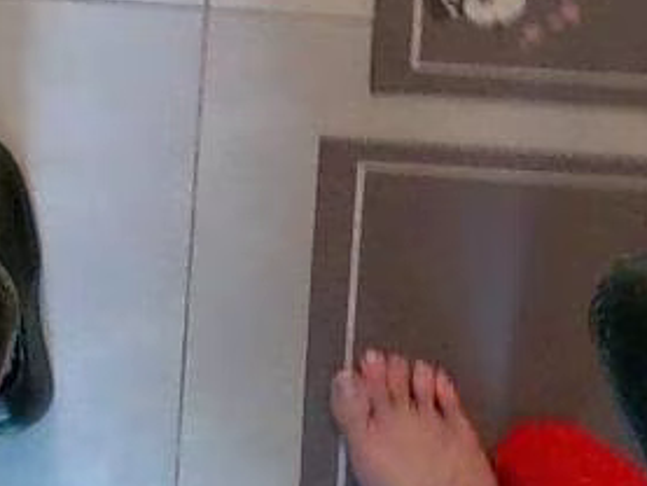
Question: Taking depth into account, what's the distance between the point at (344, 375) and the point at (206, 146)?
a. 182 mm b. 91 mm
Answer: a. 182 mm

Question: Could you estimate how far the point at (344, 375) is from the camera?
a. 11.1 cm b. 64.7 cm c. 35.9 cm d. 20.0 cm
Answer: b. 64.7 cm

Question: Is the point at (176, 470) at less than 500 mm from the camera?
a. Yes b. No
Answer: b. No

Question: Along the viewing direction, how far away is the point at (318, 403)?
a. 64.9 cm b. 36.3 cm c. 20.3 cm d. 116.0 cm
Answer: a. 64.9 cm

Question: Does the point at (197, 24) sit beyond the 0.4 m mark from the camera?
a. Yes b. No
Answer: a. Yes

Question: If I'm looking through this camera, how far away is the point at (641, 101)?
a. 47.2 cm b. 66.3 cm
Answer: b. 66.3 cm

